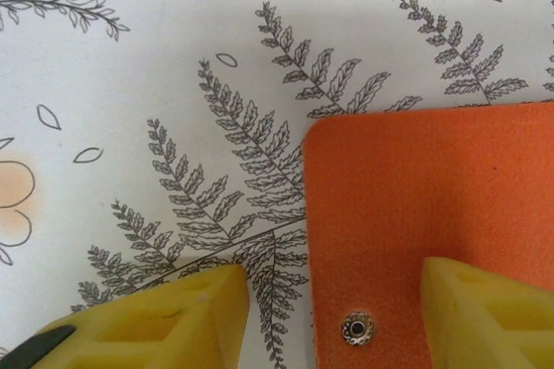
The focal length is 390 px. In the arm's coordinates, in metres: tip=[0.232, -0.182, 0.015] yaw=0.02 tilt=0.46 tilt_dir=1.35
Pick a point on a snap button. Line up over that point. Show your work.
Snap button: at (357, 328)
Going straight down, the gripper lands at: (332, 277)
Error right in the picture ≈ 0.006 m
Error up in the picture ≈ -0.013 m
Picture right, in the arm's axes = (cos(yaw), sin(yaw)) = (cos(0.02), sin(0.02)) = (1.000, 0.020)
Picture up, in the arm's axes = (-sin(yaw), cos(yaw)) = (-0.020, 1.000)
Move = error right × picture right + error up × picture up = 0.006 × (1.000, 0.020) + (-0.013) × (-0.020, 1.000) = (0.006, -0.013) m
Goal = tip + move = (0.232, -0.182) + (0.006, -0.013) = (0.238, -0.195) m
Distance to move = √(0.006² + (-0.013)²) = 0.014 m
Already lined up (within 0.02 m)? 0.014 < 0.02, so yes
